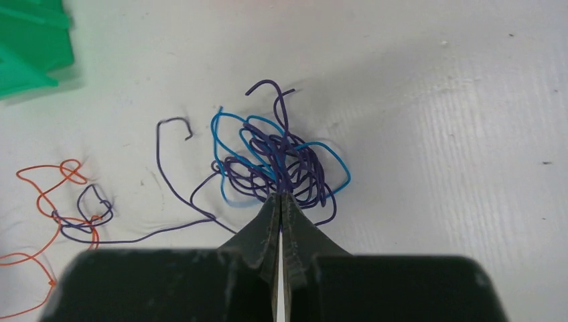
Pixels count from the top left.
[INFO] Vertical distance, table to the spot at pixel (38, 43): 30 millimeters
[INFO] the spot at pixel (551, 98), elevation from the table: 0 millimeters
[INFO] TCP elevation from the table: 55 millimeters
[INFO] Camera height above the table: 190 millimeters
